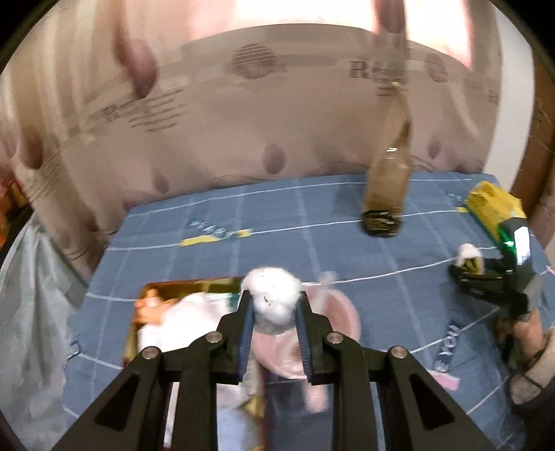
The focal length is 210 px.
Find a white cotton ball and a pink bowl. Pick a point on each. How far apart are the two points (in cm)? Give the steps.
White cotton ball: pixel (274, 288), depth ≈ 10.9 cm
Pink bowl: pixel (274, 356), depth ≈ 16.8 cm
Gap in the image plane ≈ 7.8 cm
Depth gap = 16.8 - 10.9 = 5.9 cm
Total distance = √(gap in the image plane² + depth gap²) = √(7.8² + 5.9²) = 9.8 cm
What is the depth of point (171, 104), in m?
0.317
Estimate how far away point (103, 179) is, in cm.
42.0
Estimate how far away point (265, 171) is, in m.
0.482
